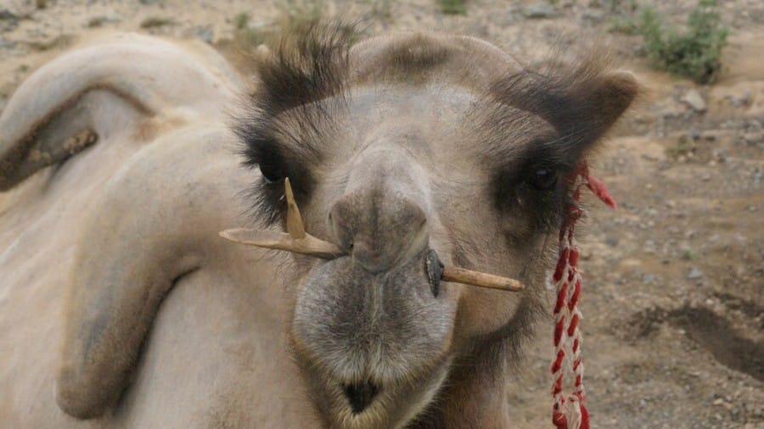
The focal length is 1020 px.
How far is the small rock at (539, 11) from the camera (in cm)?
963.3
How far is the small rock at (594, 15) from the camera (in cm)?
964.8
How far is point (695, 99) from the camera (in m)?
7.914
